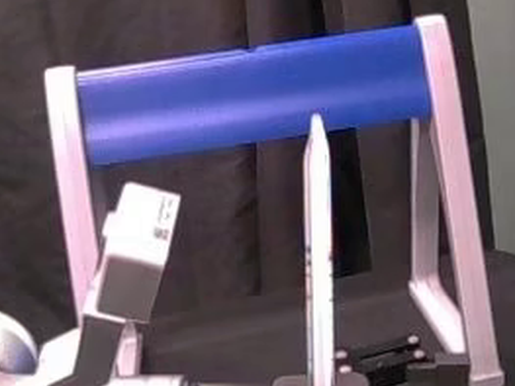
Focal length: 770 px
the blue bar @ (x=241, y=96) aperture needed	66 millimeters.
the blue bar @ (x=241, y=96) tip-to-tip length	256 millimeters.
